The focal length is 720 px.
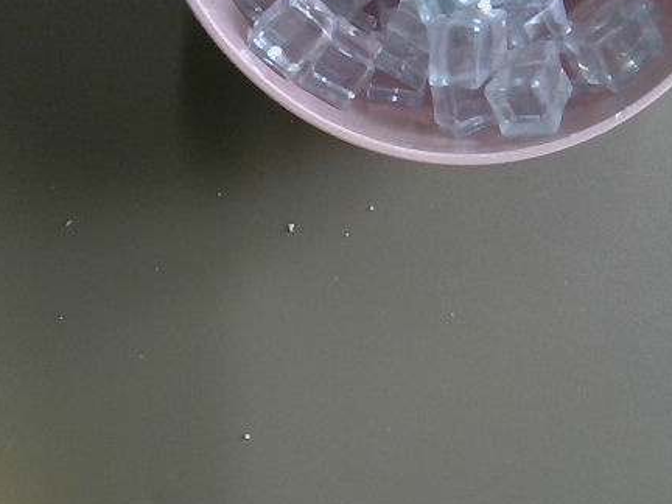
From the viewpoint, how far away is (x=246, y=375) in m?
0.338

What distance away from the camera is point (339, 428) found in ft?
1.118

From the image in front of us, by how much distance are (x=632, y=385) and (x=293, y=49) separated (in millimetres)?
223

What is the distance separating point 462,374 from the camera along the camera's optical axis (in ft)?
1.108

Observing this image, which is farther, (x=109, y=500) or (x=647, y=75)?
(x=109, y=500)

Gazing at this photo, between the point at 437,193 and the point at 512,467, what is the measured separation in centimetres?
13.7

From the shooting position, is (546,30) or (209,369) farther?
(209,369)

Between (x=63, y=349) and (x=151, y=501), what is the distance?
83mm

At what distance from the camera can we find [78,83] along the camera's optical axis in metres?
0.323

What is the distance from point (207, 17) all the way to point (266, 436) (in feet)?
0.650

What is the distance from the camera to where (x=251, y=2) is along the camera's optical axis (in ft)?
0.866

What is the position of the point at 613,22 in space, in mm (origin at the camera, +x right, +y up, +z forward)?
(97, 80, 247)

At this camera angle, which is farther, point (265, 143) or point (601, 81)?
point (265, 143)

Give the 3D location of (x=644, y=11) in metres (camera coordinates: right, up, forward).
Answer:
(0.107, 0.083, 0.243)

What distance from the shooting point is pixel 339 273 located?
33.2cm

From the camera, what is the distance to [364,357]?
33.7 cm

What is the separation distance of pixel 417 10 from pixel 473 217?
4.47 inches

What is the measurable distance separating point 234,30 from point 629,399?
24.7 cm

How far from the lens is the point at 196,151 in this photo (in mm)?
326

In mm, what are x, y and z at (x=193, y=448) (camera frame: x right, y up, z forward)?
(-67, -92, 342)

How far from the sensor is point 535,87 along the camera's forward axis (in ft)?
0.760
